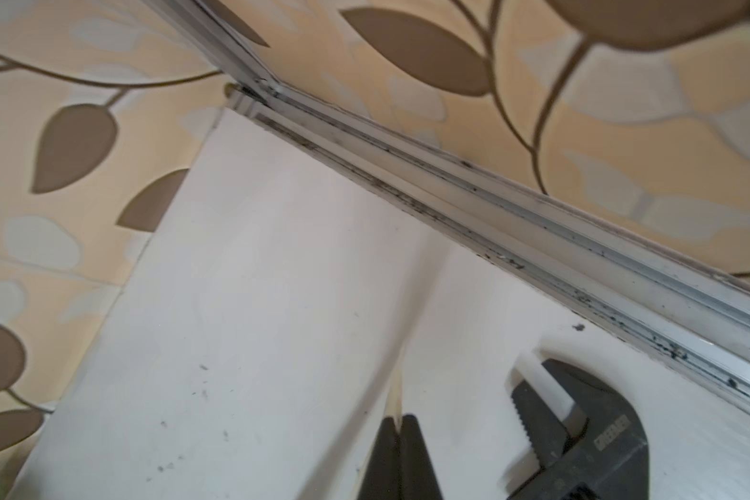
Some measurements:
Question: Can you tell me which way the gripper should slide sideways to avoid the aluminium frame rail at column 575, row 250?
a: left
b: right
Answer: a

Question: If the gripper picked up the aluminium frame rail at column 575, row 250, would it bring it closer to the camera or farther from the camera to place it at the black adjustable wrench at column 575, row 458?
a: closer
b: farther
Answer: a

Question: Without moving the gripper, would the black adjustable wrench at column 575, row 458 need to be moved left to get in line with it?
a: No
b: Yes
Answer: b

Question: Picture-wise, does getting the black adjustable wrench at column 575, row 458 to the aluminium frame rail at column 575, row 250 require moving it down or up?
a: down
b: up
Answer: b

